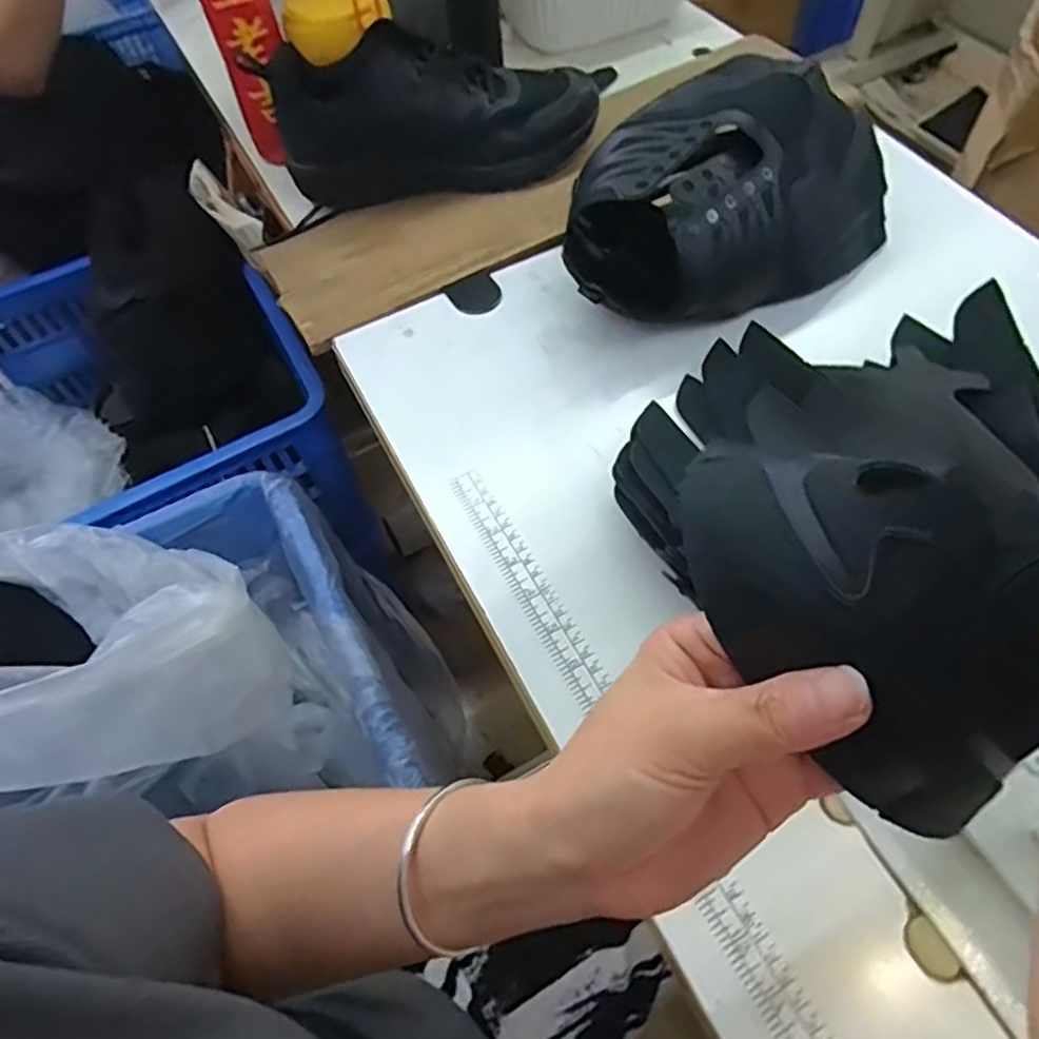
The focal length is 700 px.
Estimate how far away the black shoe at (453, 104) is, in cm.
61.3
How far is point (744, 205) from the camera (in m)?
0.459
